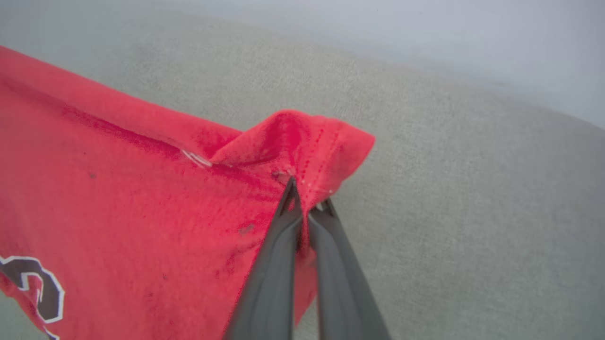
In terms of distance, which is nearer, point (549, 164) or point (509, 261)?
point (509, 261)

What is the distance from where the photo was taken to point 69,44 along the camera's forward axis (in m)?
0.348

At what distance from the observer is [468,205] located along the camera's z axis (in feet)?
0.741

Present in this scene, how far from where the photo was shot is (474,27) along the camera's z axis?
1.230ft

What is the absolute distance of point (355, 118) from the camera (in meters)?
0.269

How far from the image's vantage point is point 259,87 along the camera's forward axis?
291mm

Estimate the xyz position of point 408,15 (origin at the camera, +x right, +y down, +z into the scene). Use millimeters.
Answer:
(188, -268, 401)

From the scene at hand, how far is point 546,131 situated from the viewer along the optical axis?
269mm

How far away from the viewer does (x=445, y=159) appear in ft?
0.810

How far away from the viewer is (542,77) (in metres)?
0.396

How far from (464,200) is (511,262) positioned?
0.067 meters

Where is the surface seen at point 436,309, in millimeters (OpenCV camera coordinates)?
(115, 121, 192)

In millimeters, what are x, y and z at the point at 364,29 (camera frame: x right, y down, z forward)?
(123, -272, 454)

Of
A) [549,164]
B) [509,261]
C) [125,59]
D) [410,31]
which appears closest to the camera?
[509,261]

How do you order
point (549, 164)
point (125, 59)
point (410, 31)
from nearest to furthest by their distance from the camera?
point (549, 164), point (125, 59), point (410, 31)

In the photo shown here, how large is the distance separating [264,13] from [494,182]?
52.2cm

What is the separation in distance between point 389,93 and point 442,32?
9.21 inches

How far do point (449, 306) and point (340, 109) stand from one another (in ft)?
0.722

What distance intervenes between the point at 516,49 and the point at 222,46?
1.583 feet

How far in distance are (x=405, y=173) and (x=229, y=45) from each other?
293 mm

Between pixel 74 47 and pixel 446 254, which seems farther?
pixel 74 47

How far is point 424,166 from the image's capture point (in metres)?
0.243

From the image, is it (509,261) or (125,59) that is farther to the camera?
(125,59)
